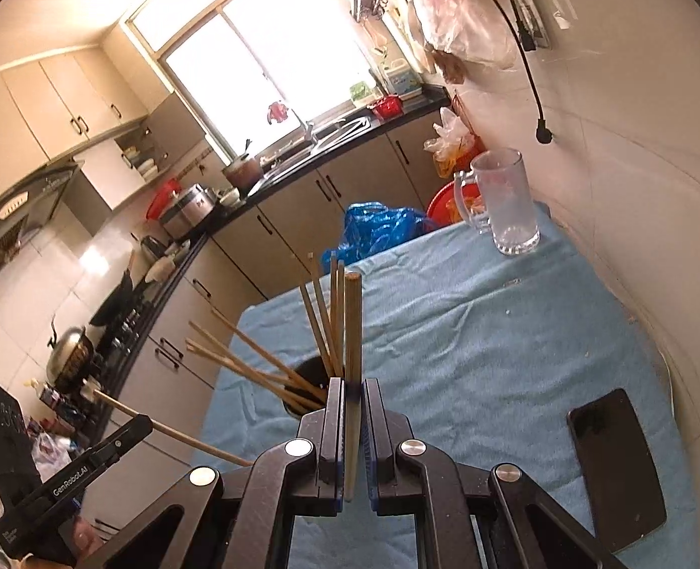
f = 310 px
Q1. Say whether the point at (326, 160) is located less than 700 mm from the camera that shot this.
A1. No.

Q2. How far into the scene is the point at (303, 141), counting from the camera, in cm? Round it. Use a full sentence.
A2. The point at (303, 141) sits 178 cm from the camera.

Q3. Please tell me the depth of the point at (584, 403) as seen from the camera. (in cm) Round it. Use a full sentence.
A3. The distance between the lens and the point at (584, 403) is 23 cm.

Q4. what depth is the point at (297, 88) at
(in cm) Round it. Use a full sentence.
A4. The point at (297, 88) is at a depth of 164 cm.

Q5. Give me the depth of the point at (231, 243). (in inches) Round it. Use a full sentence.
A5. In this image, the depth of the point at (231, 243) is roughly 65 in.

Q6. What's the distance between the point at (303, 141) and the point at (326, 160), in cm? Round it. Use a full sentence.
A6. From the point at (303, 141) to the point at (326, 160) it is 56 cm.

